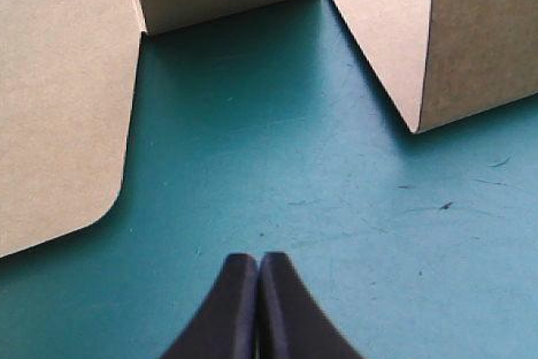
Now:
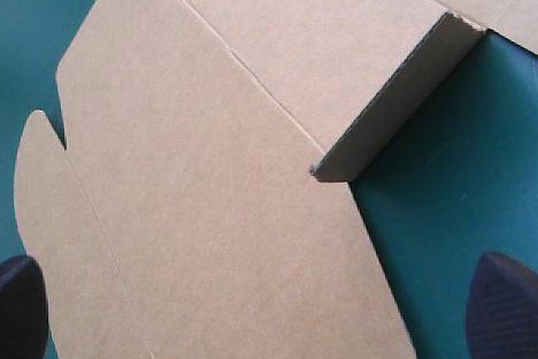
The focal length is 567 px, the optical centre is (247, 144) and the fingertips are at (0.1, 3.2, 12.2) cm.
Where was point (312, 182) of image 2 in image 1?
[105, 17]
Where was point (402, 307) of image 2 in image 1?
[128, 156]
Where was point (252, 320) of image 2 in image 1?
out of view
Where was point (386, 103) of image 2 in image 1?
out of view
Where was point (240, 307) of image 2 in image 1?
out of view
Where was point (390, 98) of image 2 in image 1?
out of view
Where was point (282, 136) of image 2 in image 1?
out of view
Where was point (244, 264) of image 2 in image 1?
out of view
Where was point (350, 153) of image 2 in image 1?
out of view
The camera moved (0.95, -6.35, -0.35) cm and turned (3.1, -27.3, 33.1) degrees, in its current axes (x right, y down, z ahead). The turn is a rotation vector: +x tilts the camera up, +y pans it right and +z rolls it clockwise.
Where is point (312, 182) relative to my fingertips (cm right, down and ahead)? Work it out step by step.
Same point in image 1: (105, 17)
Lens distortion: small
With the camera's turn undone = (105, 17) rotated by (-3.1, 27.3, -33.1) degrees = (329, 70)
Shift in y = 70 - 182 = -112 px
Pixels from centre = 70 - 144 = -74 px
Depth = (focal length * move down - pixels from centre * move ahead) / shift = (567 * (-6.35) - (-74) * (-0.35)) / (-112) = (-3600.45 - 25.9) / (-112) = -3626.35 / (-112) = 32.4 cm
Right of the camera = (x - centre x) * depth / focal length = (312 - 247) * 32.4 / 567 = 3.7 cm
Down from the camera = (y - centre y) * depth / focal length = (182 - 144) * 32.4 / 567 = 2.2 cm
From the fingertips = (right, down, depth) - fingertips = (3.7, 2.2, 32.4) - (0.1, 3.2, 12.2) = (3.6, -1.0, 20.2) cm
Between the fingers? no
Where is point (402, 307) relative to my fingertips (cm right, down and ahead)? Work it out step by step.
Same point in image 1: (128, 156)
Lens distortion: small
With the camera's turn undone = (128, 156) rotated by (-3.1, 27.3, -33.1) degrees = (424, 172)
Shift in y = 172 - 307 = -135 px
Pixels from centre = 172 - 144 = 28 px
Depth = (focal length * move down - pixels from centre * move ahead) / shift = (567 * (-6.35) - 28 * (-0.35)) / (-135) = (-3600.45 - (-9.8)) / (-135) = -3590.65 / (-135) = 26.6 cm
Right of the camera = (x - centre x) * depth / focal length = (402 - 247) * 26.6 / 567 = 7.3 cm
Down from the camera = (y - centre y) * depth / focal length = (307 - 144) * 26.6 / 567 = 7.6 cm
From the fingertips = (right, down, depth) - fingertips = (7.3, 7.6, 26.6) - (0.1, 3.2, 12.2) = (7.2, 4.4, 14.4) cm
Between the fingers? no
